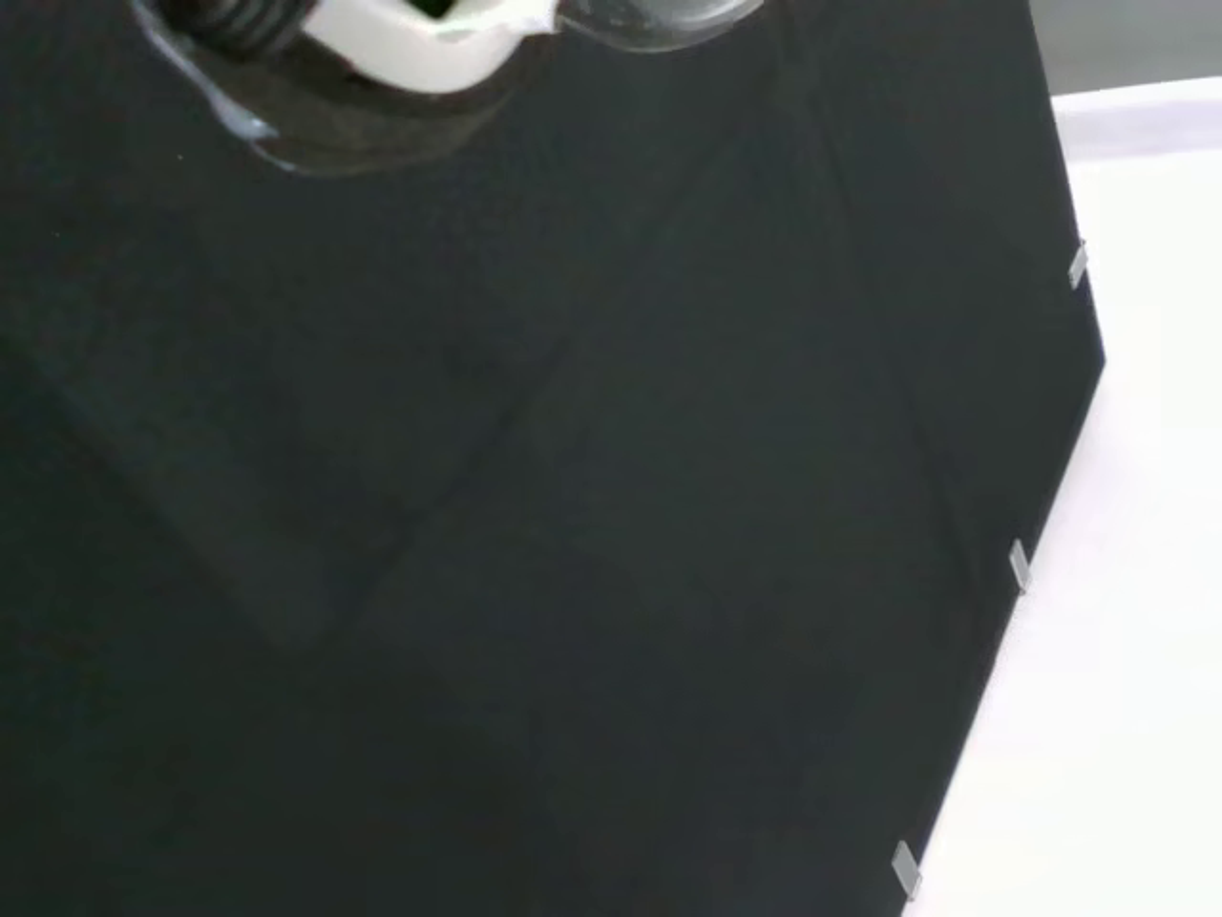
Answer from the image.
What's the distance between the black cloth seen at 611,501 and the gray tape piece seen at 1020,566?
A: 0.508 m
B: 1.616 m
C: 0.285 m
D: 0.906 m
A: 0.508 m
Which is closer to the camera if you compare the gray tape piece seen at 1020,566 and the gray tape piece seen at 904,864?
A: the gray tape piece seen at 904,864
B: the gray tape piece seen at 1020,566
A: the gray tape piece seen at 904,864
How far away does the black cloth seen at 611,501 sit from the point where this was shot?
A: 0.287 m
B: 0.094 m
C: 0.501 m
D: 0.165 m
C: 0.501 m
